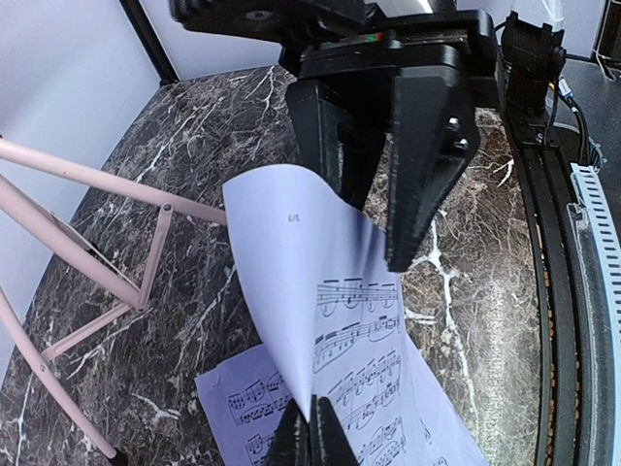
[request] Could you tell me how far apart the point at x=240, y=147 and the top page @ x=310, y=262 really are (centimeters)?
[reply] 42.4
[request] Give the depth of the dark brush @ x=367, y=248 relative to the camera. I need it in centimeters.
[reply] Not visible
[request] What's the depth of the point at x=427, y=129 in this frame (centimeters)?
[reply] 10.9
